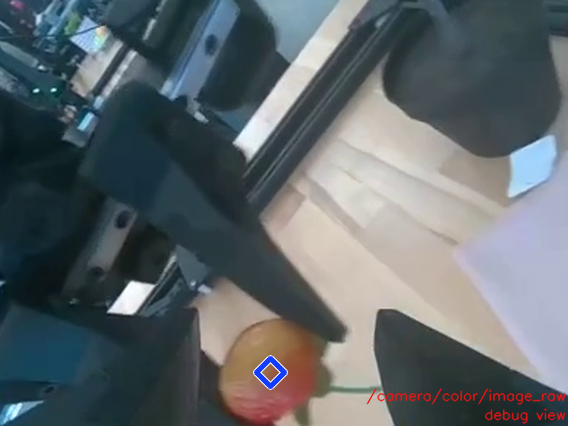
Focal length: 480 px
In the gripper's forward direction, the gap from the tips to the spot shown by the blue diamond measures 0.009 m.
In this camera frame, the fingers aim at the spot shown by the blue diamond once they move down.
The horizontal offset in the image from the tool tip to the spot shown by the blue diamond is 0.006 m left.
